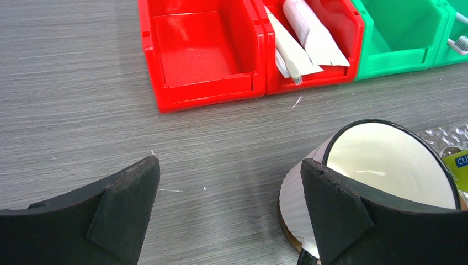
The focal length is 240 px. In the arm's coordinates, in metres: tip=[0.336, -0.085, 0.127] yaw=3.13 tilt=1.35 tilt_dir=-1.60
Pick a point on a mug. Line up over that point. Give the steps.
Mug: pixel (374, 152)
Spot straight below the gripper: (220, 200)
Error right in the image: about 0.107 m
Error up in the image: about 0.015 m
Image right, in the arm's axes = (cos(yaw), sin(yaw)) = (cos(3.13), sin(3.13)) = (-1.000, 0.012)
Image up, in the arm's axes = (-sin(yaw), cos(yaw)) = (-0.012, -1.000)
Move = error right * image right + error up * image up = 0.107 * (-1.000, 0.012) + 0.015 * (-0.012, -1.000) = (-0.107, -0.014) m
Target = tip + move = (0.336, -0.085) + (-0.107, -0.014) = (0.229, -0.099) m
Length of the move = sqrt((-0.107)^2 + (-0.014)^2) = 0.108 m
Lined up to begin with (within 0.02 m)? 0.108 >= 0.02, so no
